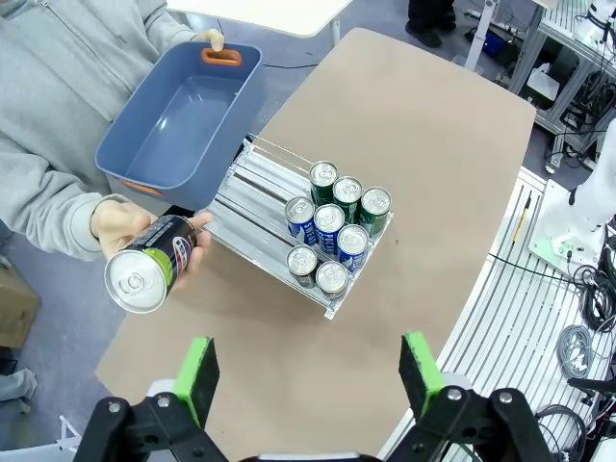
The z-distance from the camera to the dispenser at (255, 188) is 76 centimeters.
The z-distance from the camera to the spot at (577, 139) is 157 centimeters.
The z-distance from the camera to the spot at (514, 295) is 76 centimeters.
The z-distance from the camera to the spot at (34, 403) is 141 centimeters.
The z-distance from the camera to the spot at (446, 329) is 63 centimeters.
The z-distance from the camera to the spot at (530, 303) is 75 centimeters.
